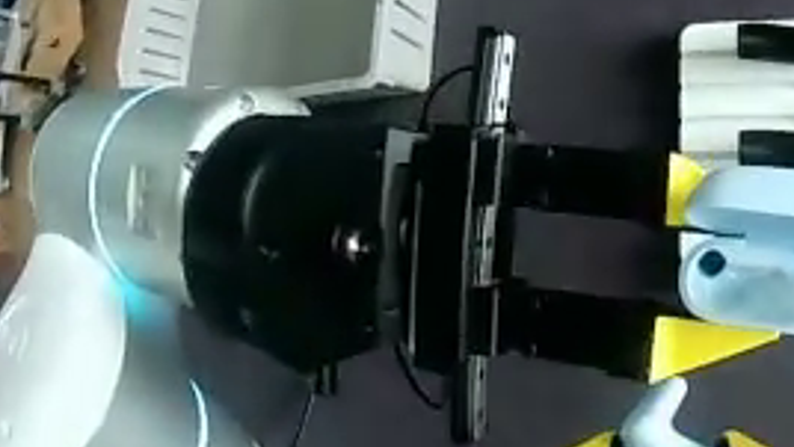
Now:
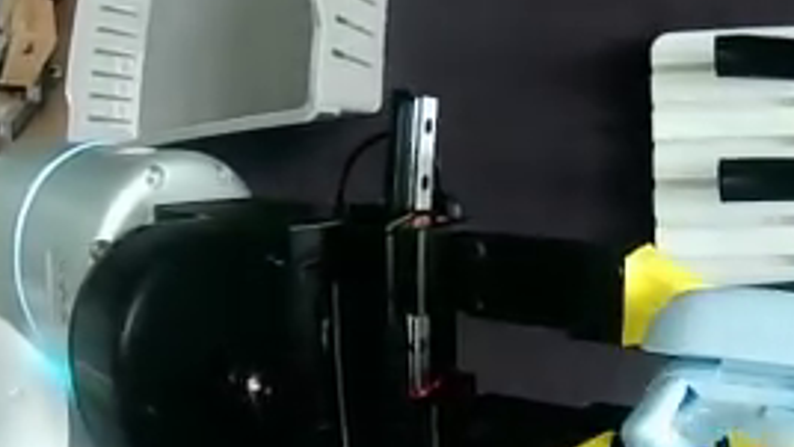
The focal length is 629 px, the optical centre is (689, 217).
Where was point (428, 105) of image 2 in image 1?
[507, 42]
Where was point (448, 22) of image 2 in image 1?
[495, 11]
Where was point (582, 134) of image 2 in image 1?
[615, 112]
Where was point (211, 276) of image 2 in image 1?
[322, 153]
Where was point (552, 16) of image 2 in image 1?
[591, 8]
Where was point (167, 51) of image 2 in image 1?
[217, 34]
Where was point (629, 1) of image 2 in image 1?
out of view
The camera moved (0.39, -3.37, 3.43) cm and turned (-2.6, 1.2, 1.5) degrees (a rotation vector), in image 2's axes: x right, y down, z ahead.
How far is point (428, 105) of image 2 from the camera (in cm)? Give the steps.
In image 1: (507, 42)
Lens distortion: too large to triangulate
Depth ≈ 15.2 cm
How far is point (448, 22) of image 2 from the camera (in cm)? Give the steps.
In image 1: (495, 11)
Lens distortion: too large to triangulate
Depth ≈ 34.7 cm
